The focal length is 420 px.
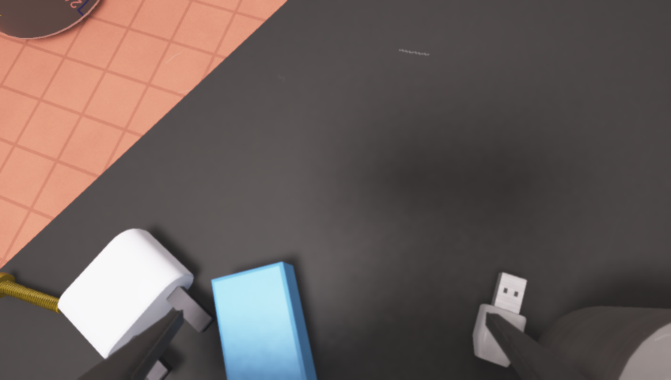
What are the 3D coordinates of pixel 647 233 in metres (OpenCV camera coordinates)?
(0.111, 0.016, 0.149)

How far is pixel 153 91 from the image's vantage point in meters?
0.183

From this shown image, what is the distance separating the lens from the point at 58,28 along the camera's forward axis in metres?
0.188

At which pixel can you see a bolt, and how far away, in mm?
(27, 294), 159 mm

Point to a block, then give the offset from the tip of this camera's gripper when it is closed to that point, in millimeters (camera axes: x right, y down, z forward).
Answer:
(263, 325), offset (-23, 4, 6)

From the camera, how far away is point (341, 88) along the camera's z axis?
0.175m

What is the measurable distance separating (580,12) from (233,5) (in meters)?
0.149

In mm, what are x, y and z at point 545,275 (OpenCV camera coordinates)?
(75, 31, 149)

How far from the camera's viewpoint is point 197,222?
16.6 centimetres

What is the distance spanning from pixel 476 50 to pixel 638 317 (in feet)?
0.372

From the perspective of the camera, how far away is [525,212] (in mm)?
155

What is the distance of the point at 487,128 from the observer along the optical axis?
0.165 m

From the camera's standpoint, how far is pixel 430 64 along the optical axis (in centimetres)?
17.4

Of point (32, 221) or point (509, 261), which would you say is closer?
point (509, 261)

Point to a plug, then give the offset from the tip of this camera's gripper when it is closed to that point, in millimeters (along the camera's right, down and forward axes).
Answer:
[506, 308], offset (57, 0, 11)

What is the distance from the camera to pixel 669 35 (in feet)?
0.547

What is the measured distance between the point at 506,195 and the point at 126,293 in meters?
0.139

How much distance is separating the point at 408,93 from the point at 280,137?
2.18 inches
